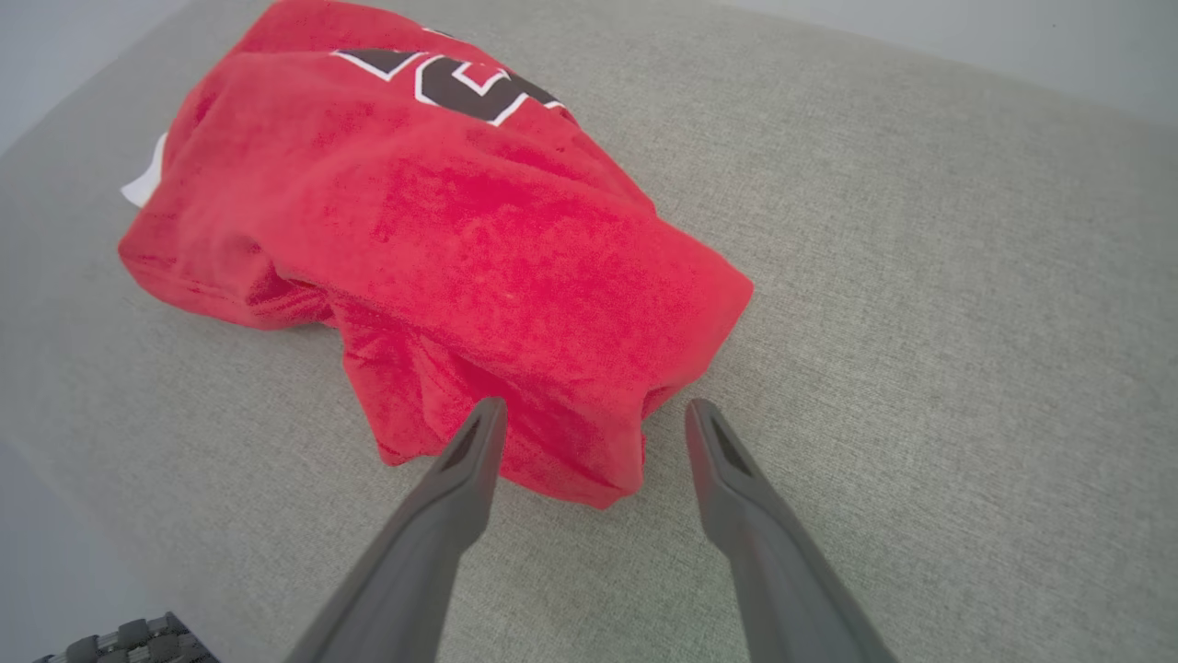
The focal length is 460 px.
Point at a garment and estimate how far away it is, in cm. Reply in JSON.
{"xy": [390, 201], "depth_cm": 14.0}
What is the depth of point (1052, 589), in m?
0.148
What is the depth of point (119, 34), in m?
0.401
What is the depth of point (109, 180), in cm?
29.2
